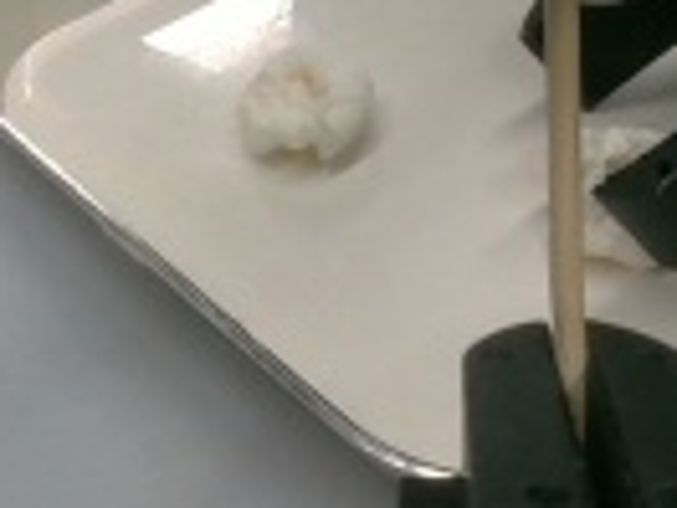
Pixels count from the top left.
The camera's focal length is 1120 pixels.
Please tell me whether the spot at pixel <366, 495> or the spot at pixel <269, 207> is farther from the camera. the spot at pixel <269, 207>
How far is the spot at pixel <12, 233> from me, looking through this camera? 193 mm, roughly.
Find the depth of the spot at pixel <217, 79>. It's about 216 mm away.
What's the camera depth reading for the spot at pixel <74, 141>? Somewhere near 205 mm.
Distance of the spot at pixel <448, 274> from the lens? I'd say 183 mm.
